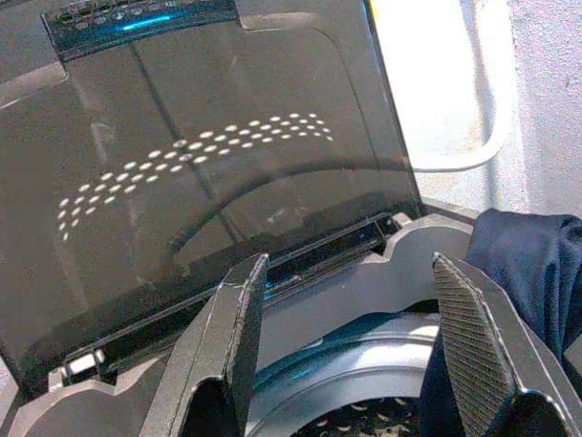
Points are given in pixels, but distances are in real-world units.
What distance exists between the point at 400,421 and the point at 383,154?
387 mm

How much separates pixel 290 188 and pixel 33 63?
0.24m

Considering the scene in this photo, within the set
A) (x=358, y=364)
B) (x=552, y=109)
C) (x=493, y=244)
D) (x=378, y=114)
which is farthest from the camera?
(x=552, y=109)

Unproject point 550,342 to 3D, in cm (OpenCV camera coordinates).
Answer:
(18.5, 8.8, 26.8)

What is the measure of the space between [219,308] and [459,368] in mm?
59

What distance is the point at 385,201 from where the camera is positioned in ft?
1.43

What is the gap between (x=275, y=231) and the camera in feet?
1.34

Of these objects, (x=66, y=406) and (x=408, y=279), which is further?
(x=408, y=279)

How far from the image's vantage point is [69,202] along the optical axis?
337mm

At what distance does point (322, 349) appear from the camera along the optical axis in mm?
506

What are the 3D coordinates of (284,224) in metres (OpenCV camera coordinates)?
(-0.007, 0.006, 0.408)

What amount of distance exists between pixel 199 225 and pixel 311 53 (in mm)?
199

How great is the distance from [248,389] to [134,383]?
313 mm

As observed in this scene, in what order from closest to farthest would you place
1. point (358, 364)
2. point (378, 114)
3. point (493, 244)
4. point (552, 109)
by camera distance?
1. point (493, 244)
2. point (378, 114)
3. point (358, 364)
4. point (552, 109)

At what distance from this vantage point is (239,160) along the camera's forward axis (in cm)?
37.6

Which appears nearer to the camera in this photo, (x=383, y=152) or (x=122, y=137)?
(x=122, y=137)

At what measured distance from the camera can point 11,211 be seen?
32.6cm

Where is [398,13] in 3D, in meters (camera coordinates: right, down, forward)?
(0.162, -0.310, 0.577)

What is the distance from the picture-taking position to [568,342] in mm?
267

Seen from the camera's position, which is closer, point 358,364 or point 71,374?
point 71,374

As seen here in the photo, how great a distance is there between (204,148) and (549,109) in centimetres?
62.5

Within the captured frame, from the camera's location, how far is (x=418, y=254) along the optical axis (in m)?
0.41

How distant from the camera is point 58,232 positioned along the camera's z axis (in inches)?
13.34
